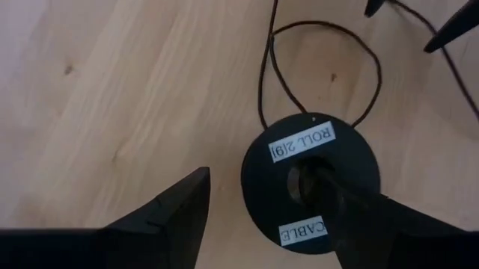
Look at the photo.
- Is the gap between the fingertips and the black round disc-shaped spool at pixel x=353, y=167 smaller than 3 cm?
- No.
